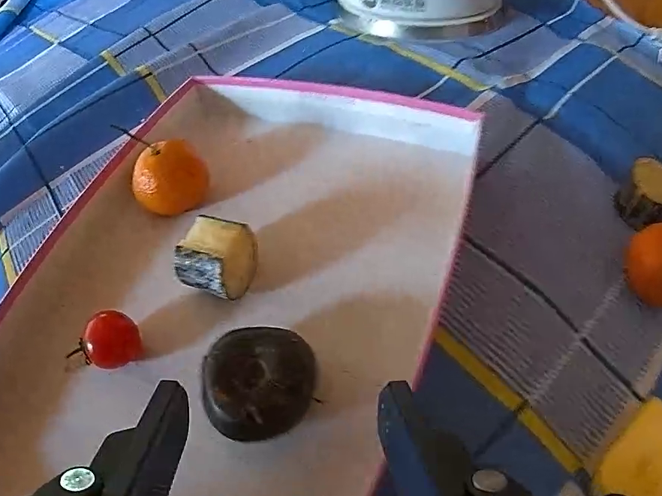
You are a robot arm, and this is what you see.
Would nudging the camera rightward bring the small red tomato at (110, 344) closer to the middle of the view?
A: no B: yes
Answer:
A: no
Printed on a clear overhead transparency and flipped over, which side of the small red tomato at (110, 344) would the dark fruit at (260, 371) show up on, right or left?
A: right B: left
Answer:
B: left
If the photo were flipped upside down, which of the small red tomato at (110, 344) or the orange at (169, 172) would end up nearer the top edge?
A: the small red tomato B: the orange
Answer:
A: the small red tomato
